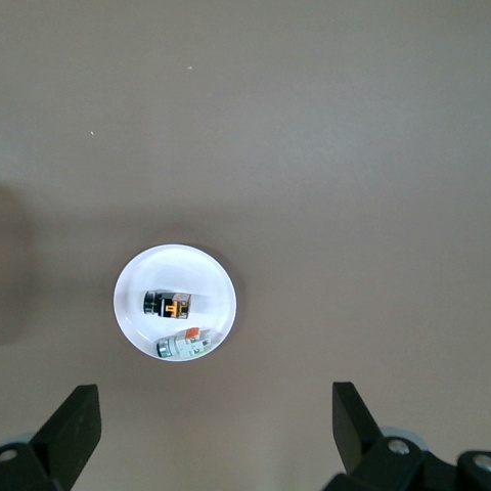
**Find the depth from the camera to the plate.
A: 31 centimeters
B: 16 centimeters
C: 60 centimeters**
C

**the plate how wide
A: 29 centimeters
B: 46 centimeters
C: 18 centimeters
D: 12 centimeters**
C

